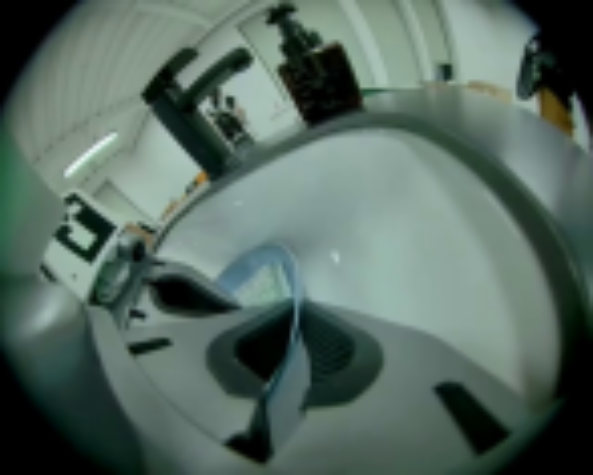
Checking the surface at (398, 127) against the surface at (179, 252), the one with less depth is the surface at (398, 127).
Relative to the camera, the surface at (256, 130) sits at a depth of 2.12 metres.
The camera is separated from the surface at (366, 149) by 0.10 metres.
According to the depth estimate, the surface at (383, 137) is 0.08 metres from the camera.
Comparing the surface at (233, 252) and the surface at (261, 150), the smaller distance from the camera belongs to the surface at (261, 150).
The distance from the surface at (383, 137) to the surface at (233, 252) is 0.26 metres.
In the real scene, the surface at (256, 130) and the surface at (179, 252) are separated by 2.72 metres, point to point.
